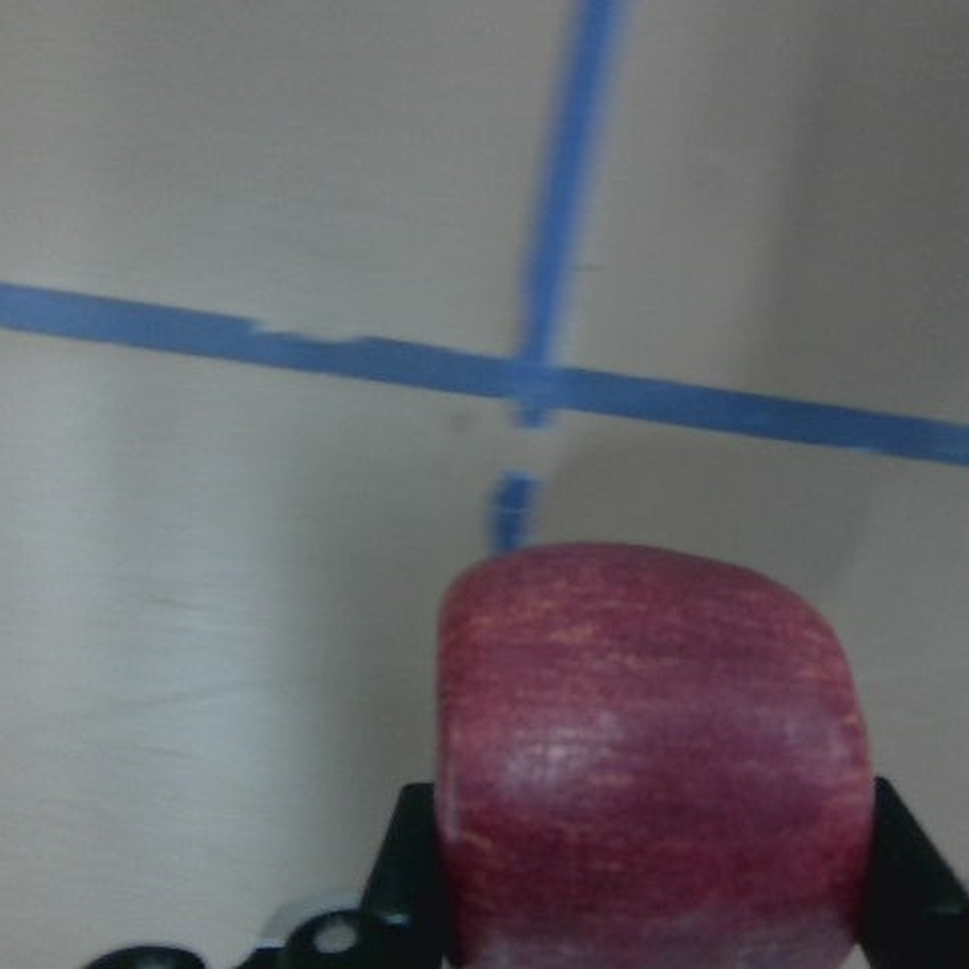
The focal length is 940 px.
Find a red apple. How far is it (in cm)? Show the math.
Location: (655, 776)
Edges: (439, 757), (867, 757)
Span in the image = 867 - 439 = 428 px
True span: about 6.3 cm
Distance from the camera = focal length * true span / span in the image = 940 * 6.3 / 428 = 13.8 cm
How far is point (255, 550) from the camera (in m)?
0.229
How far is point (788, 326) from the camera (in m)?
0.228
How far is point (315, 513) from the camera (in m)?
0.228
